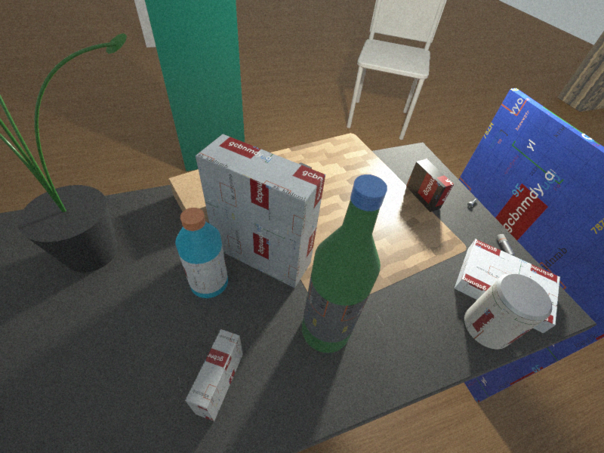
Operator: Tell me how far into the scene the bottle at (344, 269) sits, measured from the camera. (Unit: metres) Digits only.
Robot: 0.344
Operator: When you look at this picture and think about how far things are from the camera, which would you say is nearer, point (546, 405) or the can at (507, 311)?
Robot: can at (507, 311)
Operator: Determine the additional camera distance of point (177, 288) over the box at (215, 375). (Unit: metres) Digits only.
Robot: 0.149
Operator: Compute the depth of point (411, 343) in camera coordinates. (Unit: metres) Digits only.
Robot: 0.514
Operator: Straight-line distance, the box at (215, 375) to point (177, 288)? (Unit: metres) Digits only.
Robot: 0.195
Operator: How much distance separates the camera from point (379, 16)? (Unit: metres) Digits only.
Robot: 2.175
